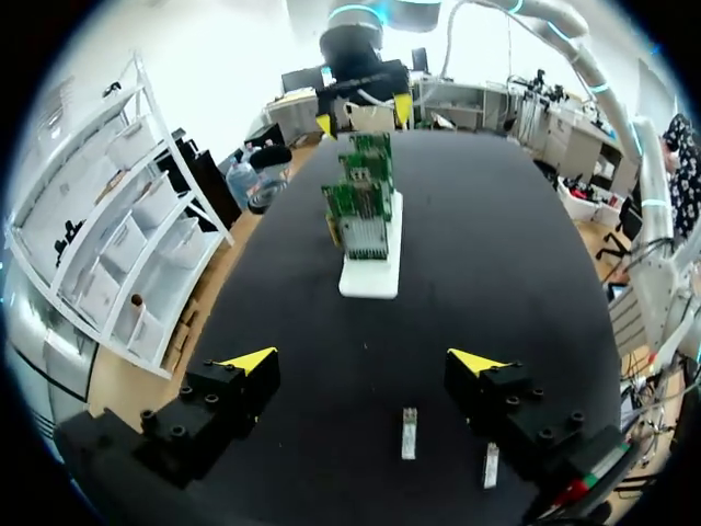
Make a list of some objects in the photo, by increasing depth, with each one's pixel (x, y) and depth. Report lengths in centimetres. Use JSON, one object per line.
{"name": "white plastic stand", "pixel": [359, 278], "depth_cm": 32.5}
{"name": "white storage bin", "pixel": [184, 247], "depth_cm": 118.5}
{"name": "clear plastic water bottle", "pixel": [242, 181], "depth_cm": 172.1}
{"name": "white desk", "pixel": [471, 106], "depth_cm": 195.2}
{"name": "black computer monitor", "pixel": [309, 77], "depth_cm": 220.4}
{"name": "white desk", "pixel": [295, 113], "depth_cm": 268.2}

